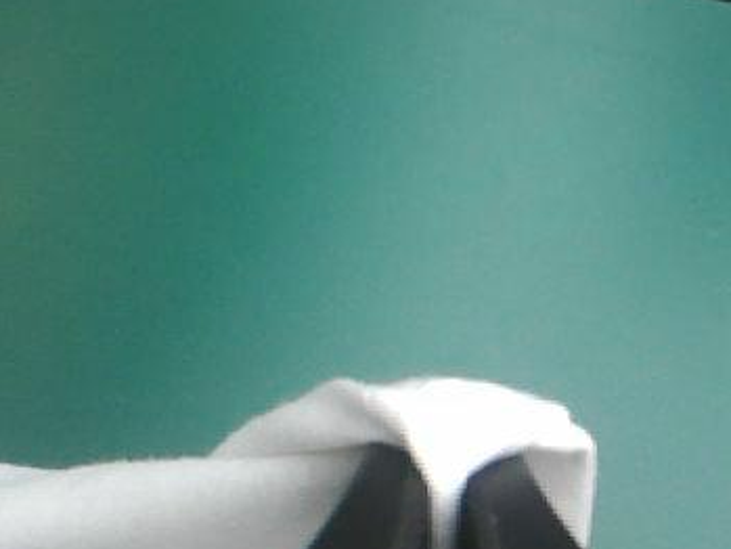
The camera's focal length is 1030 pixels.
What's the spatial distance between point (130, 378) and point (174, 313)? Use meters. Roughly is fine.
Looks like 0.03 m.
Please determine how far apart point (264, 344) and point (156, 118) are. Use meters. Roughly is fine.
It's about 0.13 m.
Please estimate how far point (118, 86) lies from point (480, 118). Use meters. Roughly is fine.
0.17 m
